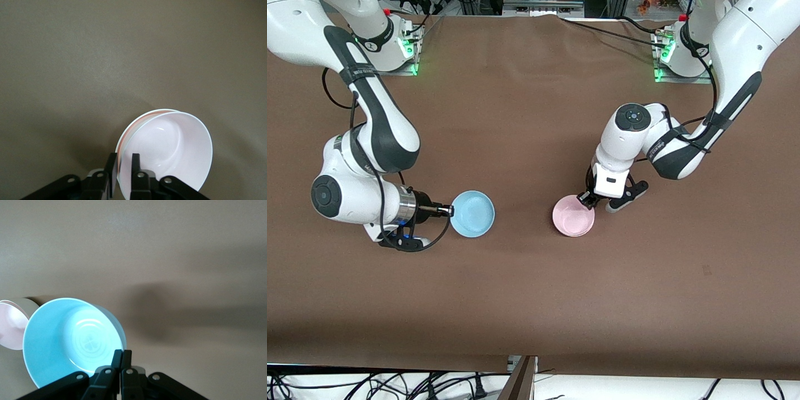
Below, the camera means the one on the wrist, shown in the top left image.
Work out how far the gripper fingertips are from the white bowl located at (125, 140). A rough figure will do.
2 cm from the fingertips.
